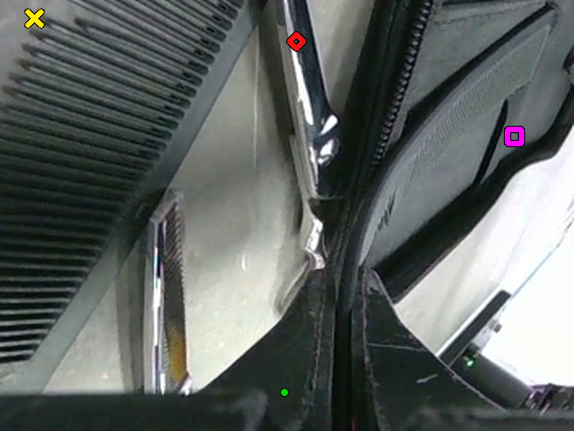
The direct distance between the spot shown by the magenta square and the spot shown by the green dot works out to 22 centimetres.
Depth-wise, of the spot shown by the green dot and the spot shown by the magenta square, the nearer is the spot shown by the green dot.
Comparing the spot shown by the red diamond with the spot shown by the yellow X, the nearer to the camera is the spot shown by the yellow X.
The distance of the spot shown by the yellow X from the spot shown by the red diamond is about 5 centimetres.
